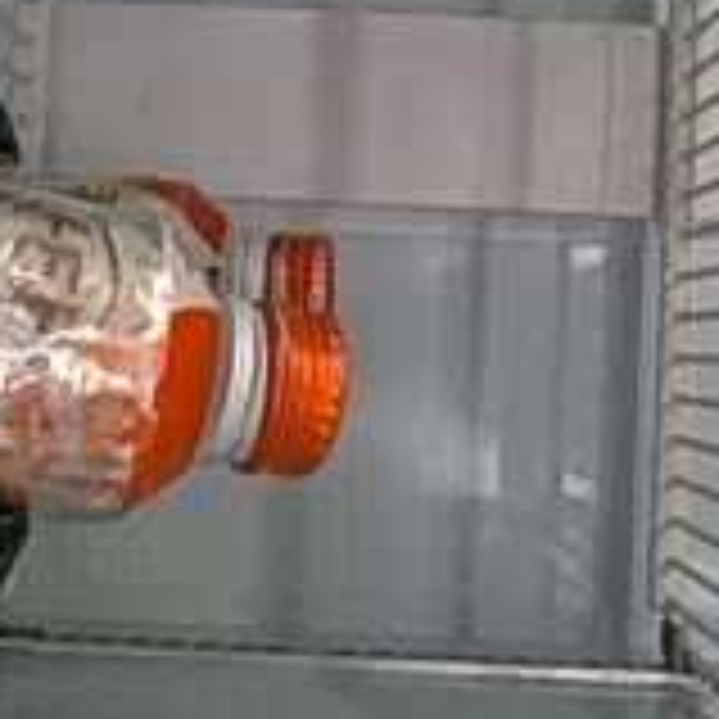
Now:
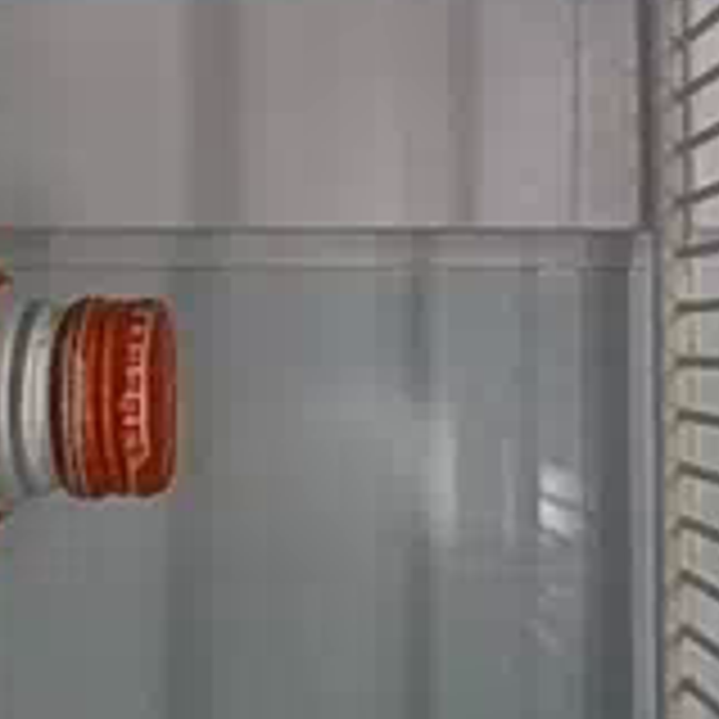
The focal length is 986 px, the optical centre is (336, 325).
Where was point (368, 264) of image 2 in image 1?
[442, 236]
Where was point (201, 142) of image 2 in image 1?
[321, 137]
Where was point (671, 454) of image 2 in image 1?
[668, 387]
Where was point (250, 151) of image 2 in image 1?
[358, 145]
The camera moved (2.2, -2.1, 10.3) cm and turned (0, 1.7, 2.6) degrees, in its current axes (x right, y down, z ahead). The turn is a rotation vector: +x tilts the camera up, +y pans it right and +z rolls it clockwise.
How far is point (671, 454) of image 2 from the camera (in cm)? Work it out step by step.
Same point in image 1: (668, 387)
Lens distortion: small
Corrected for the turn = (668, 387) rotated by (0, -1.7, -2.6) degrees = (638, 372)
Parallax in y = 372 − 454 = -82 px
Pixels from centre = 372 − 325 = 47 px
Depth = (focal length × move down − pixels from centre × move ahead) / parallax = (986 × (-2.1) − 47 × 10.3) / (-82) = (-2070.6 − 484.1) / (-82) = -2554.7 / (-82) = 31.2 cm
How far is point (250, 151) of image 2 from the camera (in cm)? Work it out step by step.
Same point in image 1: (358, 145)
Lens distortion: small
Corrected for the turn = (358, 145) rotated by (0, -1.7, -2.6) degrees = (321, 145)
Parallax in x = 321 − 250 = 71 px
Pixels from centre = 321 − 336 = -15 px
Depth = (focal length × move right − pixels from centre × move ahead) / parallax = (986 × 2.2 − (-15) × 10.3) / 71 = (2169.2 − (-154.5)) / 71 = 2323.7 / 71 = 32.7 cm
